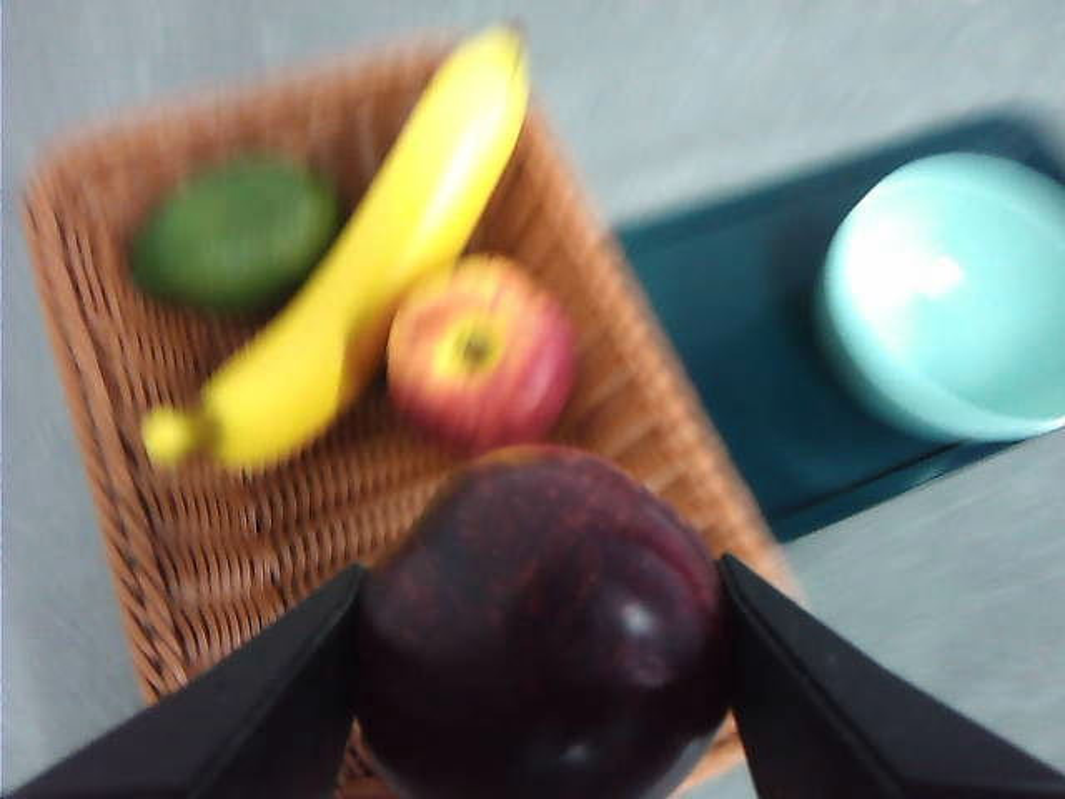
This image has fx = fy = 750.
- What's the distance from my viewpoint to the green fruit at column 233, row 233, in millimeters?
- Depth: 285 mm.
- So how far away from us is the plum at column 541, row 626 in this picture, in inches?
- Maybe 3.8 in.
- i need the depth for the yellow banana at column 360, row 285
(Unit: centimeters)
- About 28.8 cm from the camera.
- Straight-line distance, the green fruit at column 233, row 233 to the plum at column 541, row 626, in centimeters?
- Roughly 24.1 cm.
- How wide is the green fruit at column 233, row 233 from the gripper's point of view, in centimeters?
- Close to 6.3 cm.
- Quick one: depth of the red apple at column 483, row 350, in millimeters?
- The red apple at column 483, row 350 sits about 262 mm away.
